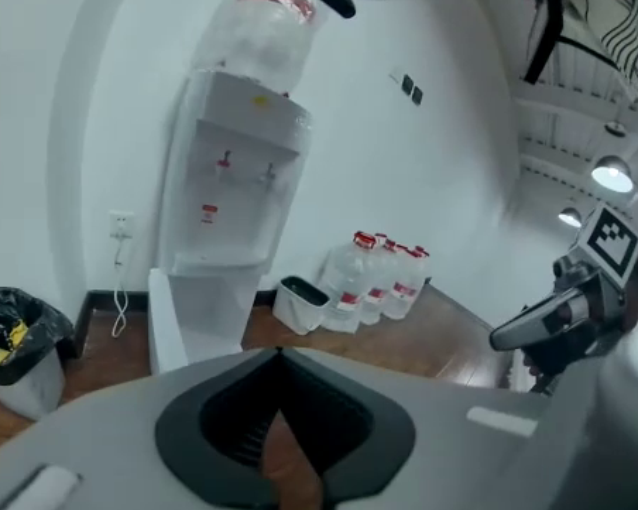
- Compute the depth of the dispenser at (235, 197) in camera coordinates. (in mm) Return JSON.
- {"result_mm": 459}
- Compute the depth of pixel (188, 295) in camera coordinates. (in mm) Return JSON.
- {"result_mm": 499}
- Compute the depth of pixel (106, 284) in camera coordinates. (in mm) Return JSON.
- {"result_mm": 552}
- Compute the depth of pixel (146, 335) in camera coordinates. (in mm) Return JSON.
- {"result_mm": 612}
